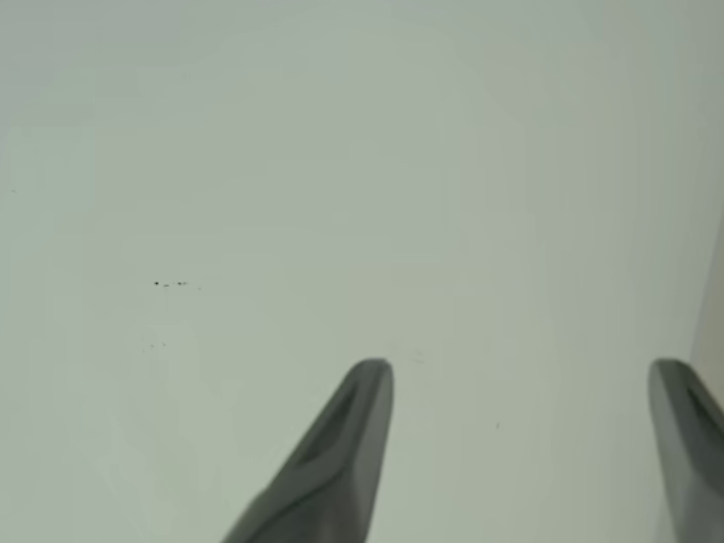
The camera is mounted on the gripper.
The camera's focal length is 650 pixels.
From the viewpoint of this photo, the point at (651,33) is 20.2 inches away.
Between the point at (571,484) and the point at (654,140), the one lying at greater depth is the point at (571,484).
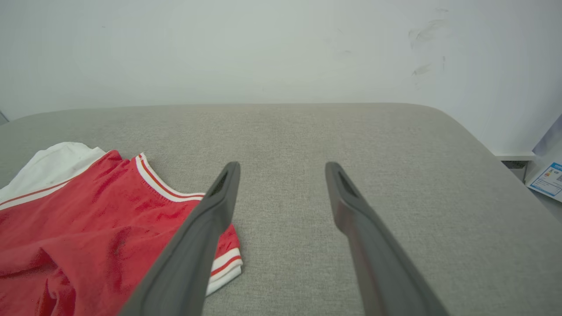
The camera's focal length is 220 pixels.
From the viewpoint of this photo, the garment at (88,219) is 9.3 inches away.
Between the point at (327,128) and the point at (119,25), the one lying at greater depth is the point at (119,25).
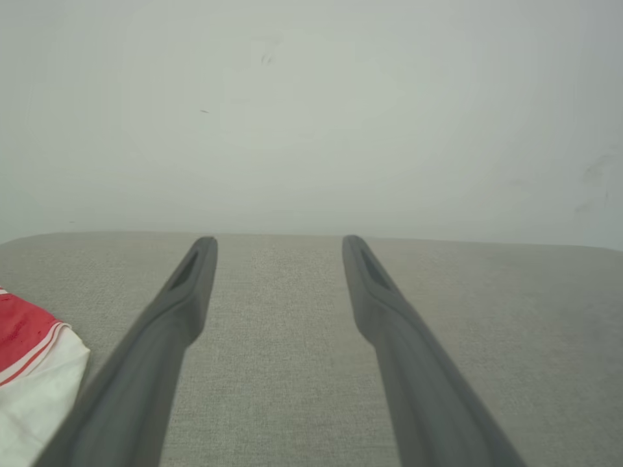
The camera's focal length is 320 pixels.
From the viewpoint of this photo, the point at (191,297) is 3.1 inches away.
Between the point at (520,347) and the point at (378,80), the one lying at greater depth is the point at (378,80).
